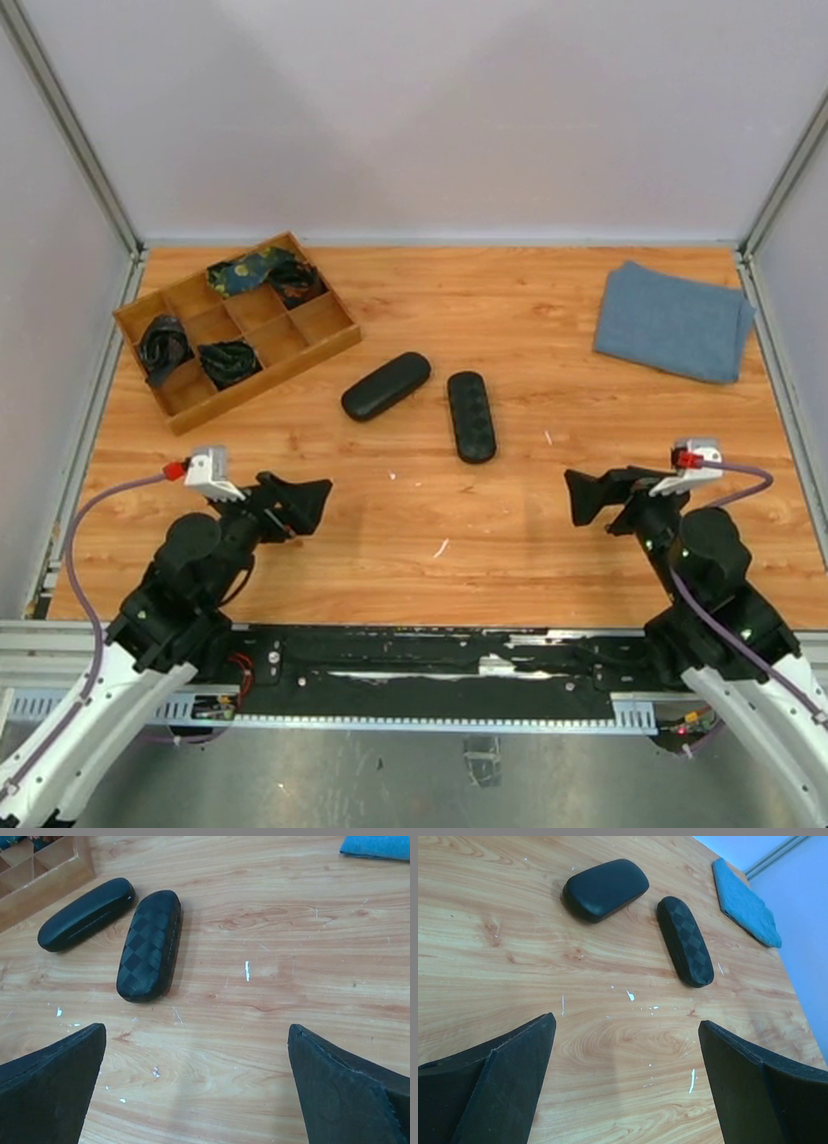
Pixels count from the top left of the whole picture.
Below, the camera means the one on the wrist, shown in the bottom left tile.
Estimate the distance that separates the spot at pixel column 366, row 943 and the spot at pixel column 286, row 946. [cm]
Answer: Roughly 8 cm
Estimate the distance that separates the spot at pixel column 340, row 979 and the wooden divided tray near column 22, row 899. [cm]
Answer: Roughly 52 cm
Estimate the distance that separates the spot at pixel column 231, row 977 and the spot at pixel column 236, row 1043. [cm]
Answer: Roughly 8 cm
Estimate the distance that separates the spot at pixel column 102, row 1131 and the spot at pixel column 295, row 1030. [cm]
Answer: Roughly 25 cm
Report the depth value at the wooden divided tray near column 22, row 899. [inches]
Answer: Roughly 21 in
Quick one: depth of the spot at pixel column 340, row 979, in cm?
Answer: Roughly 29 cm
